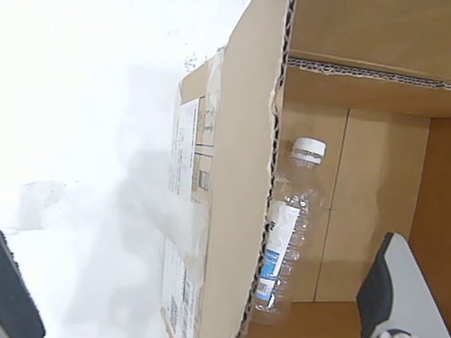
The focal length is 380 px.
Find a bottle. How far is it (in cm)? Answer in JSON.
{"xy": [297, 196], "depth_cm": 35.2}
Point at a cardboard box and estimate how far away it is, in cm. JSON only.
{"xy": [446, 29], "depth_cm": 18.0}
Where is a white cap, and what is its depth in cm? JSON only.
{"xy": [309, 149], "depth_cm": 35.3}
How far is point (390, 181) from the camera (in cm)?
43.4
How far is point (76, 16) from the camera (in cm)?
33.0
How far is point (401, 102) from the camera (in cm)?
33.1
